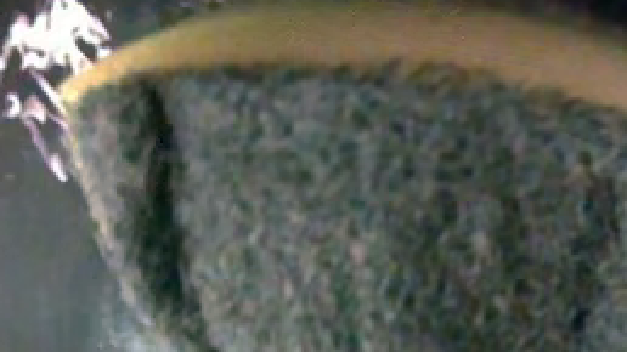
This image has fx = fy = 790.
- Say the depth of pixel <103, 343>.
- I'd estimate 9.9 centimetres.
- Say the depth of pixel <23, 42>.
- I'd estimate 8.5 centimetres.
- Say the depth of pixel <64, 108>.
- I'd estimate 8.7 centimetres.
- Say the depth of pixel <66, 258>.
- I'd estimate 9.5 centimetres.
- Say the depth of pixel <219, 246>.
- I'd estimate 7.7 centimetres.
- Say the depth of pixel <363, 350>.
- I'd estimate 7.4 centimetres.
